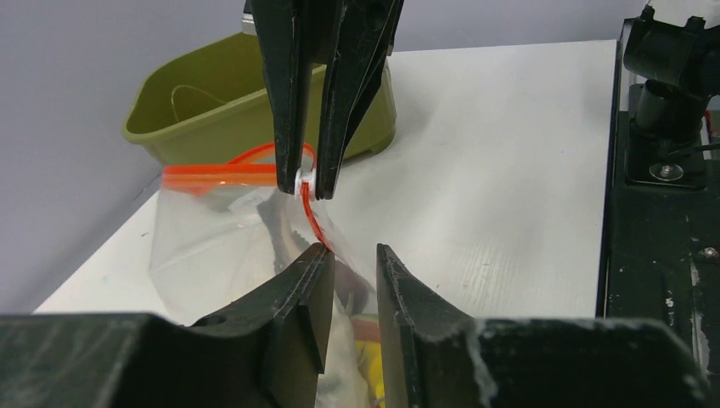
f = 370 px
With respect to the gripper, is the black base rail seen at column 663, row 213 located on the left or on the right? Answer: right
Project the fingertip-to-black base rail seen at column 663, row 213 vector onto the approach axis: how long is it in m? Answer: 0.153
